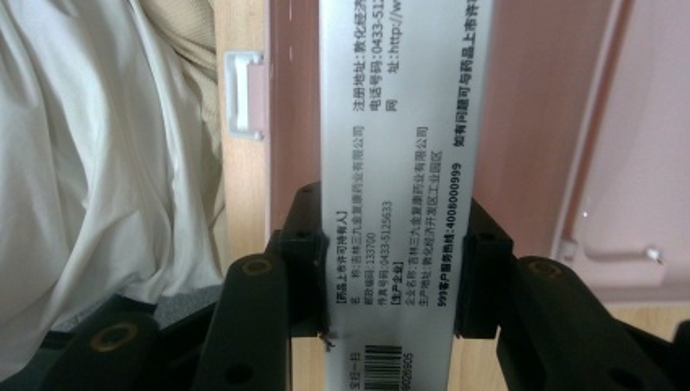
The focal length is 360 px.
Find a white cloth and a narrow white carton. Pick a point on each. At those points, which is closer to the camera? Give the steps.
White cloth: at (104, 222), depth ≈ 27.6 cm
Narrow white carton: at (404, 46), depth ≈ 6.5 cm
Compare the depths: 6.5 < 27.6
Closer: narrow white carton
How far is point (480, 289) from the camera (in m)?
0.079
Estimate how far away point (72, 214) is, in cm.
27.6
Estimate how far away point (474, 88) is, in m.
0.067
